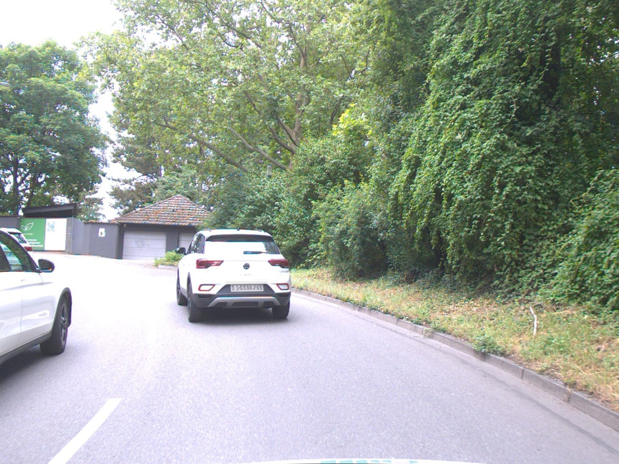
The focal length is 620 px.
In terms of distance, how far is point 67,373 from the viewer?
280 inches

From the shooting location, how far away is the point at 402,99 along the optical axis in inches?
534

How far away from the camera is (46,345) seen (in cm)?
727

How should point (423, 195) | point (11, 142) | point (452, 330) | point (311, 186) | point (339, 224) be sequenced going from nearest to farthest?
point (452, 330) < point (423, 195) < point (339, 224) < point (311, 186) < point (11, 142)

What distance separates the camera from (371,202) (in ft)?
45.0

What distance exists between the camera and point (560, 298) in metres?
8.71

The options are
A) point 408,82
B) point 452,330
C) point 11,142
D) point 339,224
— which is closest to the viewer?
point 452,330

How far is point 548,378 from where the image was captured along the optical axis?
6201 mm

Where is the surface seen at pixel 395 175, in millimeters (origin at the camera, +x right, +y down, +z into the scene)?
(1837, -1149, 13247)

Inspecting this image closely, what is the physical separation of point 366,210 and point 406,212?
2726mm

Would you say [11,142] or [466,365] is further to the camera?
[11,142]

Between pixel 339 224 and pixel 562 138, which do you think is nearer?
pixel 562 138

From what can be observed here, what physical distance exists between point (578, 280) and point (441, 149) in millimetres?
3530

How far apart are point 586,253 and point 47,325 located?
22.3 ft

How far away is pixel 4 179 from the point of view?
4620 cm

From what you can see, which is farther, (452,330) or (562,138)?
(562,138)

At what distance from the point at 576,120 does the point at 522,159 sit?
118cm

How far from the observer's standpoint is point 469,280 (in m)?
11.7

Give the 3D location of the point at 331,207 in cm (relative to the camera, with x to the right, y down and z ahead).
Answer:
(69, -72, 1924)

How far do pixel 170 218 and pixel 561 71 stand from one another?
98.6 feet

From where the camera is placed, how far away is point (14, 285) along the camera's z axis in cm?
644

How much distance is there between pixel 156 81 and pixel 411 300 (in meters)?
13.8

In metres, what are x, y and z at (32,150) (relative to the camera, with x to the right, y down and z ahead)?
(-15.91, -4.49, 36.64)
